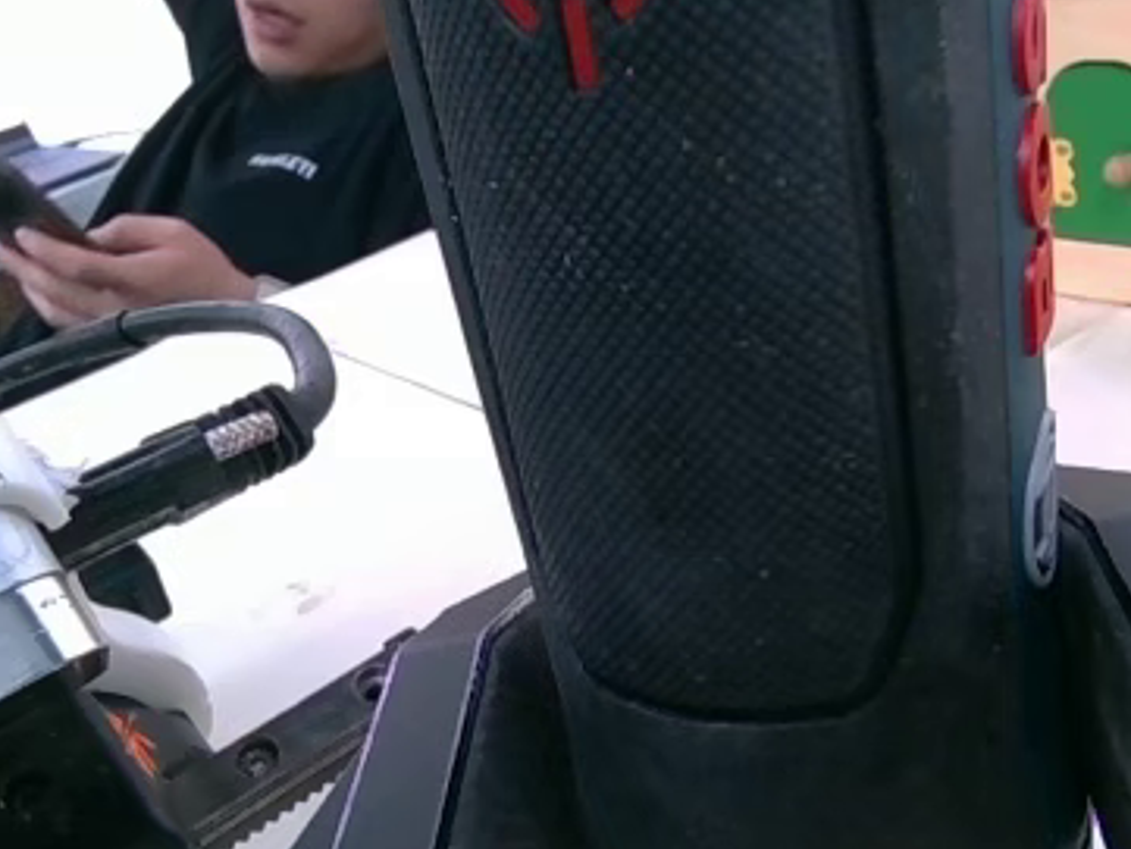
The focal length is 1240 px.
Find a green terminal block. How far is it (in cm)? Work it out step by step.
Pixel: (1101, 101)
Opposite edges: (1102, 62), (1111, 241)
Size in the image = sqrt((1111 - 1102)^2 + (241 - 62)^2) = 179 px
True size: about 6.1 cm
Depth = focal length * true size / size in the image = 1240 * 6.1 / 179 = 42.3 cm
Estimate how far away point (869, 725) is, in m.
0.070
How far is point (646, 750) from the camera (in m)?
0.075
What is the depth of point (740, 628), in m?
0.068
